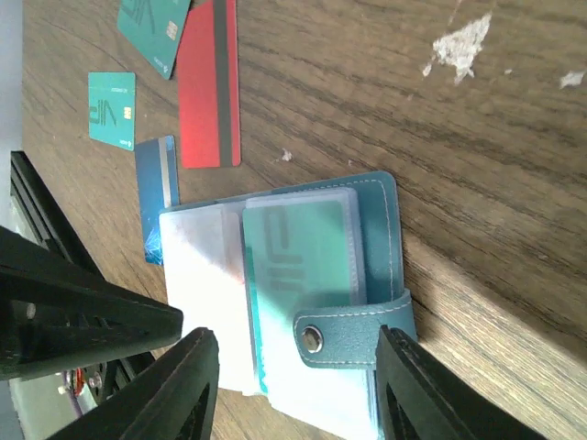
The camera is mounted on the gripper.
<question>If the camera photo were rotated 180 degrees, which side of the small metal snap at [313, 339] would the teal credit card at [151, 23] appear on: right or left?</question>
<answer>Right</answer>
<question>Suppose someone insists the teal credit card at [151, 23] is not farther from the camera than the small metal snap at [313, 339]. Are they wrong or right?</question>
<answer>Wrong</answer>
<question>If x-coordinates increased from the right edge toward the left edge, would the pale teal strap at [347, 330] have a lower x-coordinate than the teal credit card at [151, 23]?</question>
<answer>Yes</answer>
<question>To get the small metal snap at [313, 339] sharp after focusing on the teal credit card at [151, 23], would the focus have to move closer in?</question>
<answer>Yes</answer>
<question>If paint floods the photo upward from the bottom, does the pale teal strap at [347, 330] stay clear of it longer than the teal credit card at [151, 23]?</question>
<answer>No</answer>
